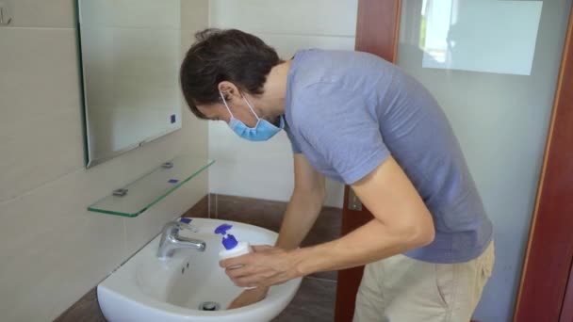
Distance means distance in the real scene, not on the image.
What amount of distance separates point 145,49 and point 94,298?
0.64 meters

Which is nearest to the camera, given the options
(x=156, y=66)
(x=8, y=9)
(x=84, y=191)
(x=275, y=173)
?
(x=8, y=9)

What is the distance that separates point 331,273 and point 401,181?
95cm

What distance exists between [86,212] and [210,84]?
0.44 m

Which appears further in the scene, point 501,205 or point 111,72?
point 501,205

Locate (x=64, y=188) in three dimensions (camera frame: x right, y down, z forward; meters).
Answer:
(-0.45, 0.06, 0.95)

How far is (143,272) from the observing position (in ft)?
3.90

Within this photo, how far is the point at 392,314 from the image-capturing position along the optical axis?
3.52 feet

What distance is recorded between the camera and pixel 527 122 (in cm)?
142

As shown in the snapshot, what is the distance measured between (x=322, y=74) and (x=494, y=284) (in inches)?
47.3

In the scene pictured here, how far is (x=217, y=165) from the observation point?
1665 mm

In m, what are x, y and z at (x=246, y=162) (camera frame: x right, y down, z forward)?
(-0.14, 0.00, 1.63)

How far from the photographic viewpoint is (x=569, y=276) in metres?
1.47

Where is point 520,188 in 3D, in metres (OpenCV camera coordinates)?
(0.75, 0.09, 1.48)

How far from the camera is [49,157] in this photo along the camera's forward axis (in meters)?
0.90

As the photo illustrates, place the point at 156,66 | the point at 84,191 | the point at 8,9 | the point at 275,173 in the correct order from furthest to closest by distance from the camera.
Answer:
the point at 275,173 → the point at 156,66 → the point at 84,191 → the point at 8,9

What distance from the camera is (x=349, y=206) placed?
153 centimetres

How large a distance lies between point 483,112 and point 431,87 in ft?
0.59

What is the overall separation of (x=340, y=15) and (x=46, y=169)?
0.95m

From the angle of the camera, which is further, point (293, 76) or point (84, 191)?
point (84, 191)

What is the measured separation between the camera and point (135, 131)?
1190 millimetres

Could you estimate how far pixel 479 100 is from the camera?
4.69 feet

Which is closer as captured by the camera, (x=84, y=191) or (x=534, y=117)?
(x=84, y=191)
